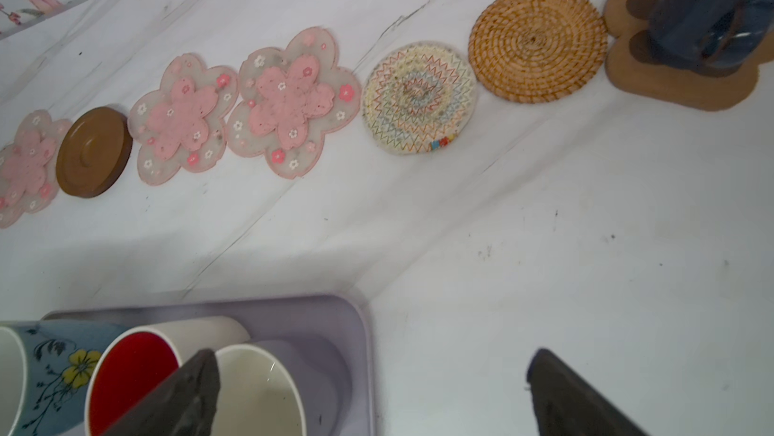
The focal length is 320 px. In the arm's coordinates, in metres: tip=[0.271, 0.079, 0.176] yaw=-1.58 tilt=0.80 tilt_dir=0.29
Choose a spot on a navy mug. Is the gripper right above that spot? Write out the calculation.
Navy mug: at (724, 1)
Spot straight below the gripper: (428, 316)
Error right in the image ≈ 0.181 m
Error up in the image ≈ 0.162 m
Image right, in the arm's axes = (cos(yaw), sin(yaw)) = (cos(-1.58), sin(-1.58)) = (-0.009, -1.000)
Image up, in the arm's axes = (-sin(yaw), cos(yaw)) = (1.000, -0.009)
Move = error right * image right + error up * image up = 0.181 * (-0.009, -1.000) + 0.162 * (1.000, -0.009) = (0.160, -0.182) m
Target = tip + move = (0.271, 0.079) + (0.160, -0.182) = (0.431, -0.103) m
Length of the move = sqrt(0.160^2 + (-0.182)^2) = 0.242 m
Lined up (within 0.02 m)? 0.242 >= 0.02, so no
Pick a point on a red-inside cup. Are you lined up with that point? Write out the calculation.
Red-inside cup: at (140, 362)
Spot straight below the gripper: (428, 316)
Error right in the image ≈ -0.215 m
Error up in the image ≈ -0.031 m
Image right, in the arm's axes = (cos(yaw), sin(yaw)) = (cos(-1.58), sin(-1.58)) = (-0.009, -1.000)
Image up, in the arm's axes = (-sin(yaw), cos(yaw)) = (1.000, -0.009)
Move = error right * image right + error up * image up = -0.215 * (-0.009, -1.000) + (-0.031) * (1.000, -0.009) = (-0.029, 0.215) m
Target = tip + move = (0.271, 0.079) + (-0.029, 0.215) = (0.242, 0.294) m
Length of the move = sqrt((-0.029)^2 + 0.215^2) = 0.217 m
Lined up (within 0.02 m)? 0.217 >= 0.02, so no
